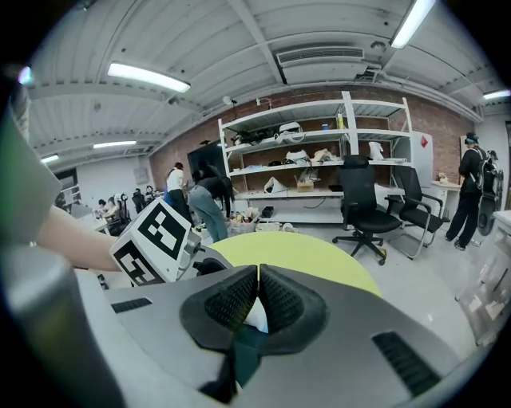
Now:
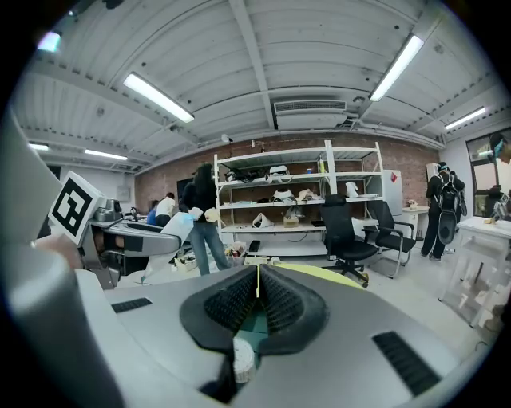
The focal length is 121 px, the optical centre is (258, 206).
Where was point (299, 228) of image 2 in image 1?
[315, 193]
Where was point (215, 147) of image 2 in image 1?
[221, 113]
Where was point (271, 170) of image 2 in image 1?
[281, 128]
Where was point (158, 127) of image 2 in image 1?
[157, 105]
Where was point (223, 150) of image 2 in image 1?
[229, 114]
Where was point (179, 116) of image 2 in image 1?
[175, 88]
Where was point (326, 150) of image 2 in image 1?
[345, 102]
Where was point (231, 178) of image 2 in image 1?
[238, 142]
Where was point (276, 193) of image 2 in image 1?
[288, 154]
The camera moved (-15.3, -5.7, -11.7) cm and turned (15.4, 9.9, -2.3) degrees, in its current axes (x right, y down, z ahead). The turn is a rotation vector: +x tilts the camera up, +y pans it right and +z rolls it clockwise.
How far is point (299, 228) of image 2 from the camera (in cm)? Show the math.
Match in image 1: (315, 193)
Lens distortion: small
Corrected for the turn = (315, 193) rotated by (-15.4, -9.9, 2.3) degrees = (291, 227)
Parallax in x = 291 − 299 = -8 px, too small to triangulate
Depth ≈ 189.8 cm
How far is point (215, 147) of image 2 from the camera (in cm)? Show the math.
Match in image 1: (221, 113)
Lens distortion: too large to triangulate
Depth ≈ 286.8 cm
